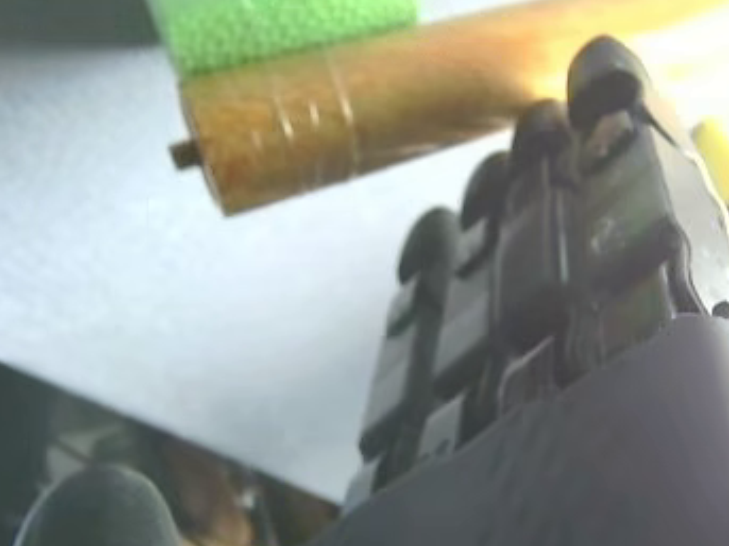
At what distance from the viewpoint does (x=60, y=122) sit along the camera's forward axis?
0.704ft

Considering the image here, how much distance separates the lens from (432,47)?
14.8 cm

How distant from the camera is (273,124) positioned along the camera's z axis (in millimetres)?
138

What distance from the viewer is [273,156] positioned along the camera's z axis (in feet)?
0.459

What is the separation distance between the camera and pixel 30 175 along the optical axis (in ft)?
0.738

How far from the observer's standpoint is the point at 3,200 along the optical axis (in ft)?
0.748

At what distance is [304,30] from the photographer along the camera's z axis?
0.148 m

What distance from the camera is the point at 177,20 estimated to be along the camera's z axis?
0.449ft

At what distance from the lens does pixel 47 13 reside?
7.46 inches
